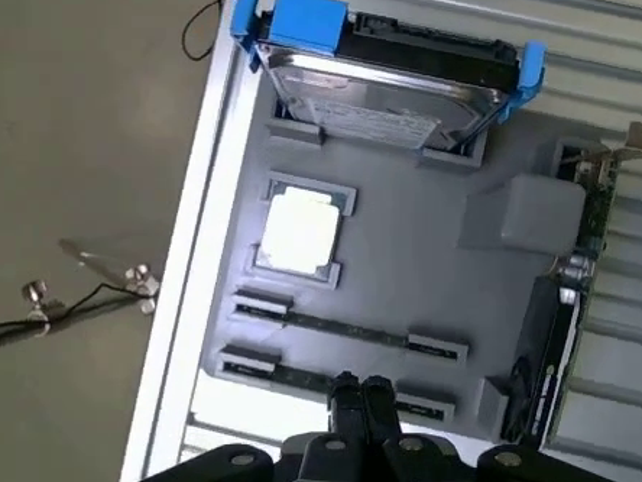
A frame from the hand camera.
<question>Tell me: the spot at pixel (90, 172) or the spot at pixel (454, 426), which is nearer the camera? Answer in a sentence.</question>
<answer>The nearer one is the spot at pixel (454, 426).</answer>
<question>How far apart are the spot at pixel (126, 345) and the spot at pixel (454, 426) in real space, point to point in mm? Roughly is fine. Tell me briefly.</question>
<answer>1059mm or so.</answer>
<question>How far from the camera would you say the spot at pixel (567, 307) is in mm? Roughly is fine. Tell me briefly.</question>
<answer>275mm.</answer>
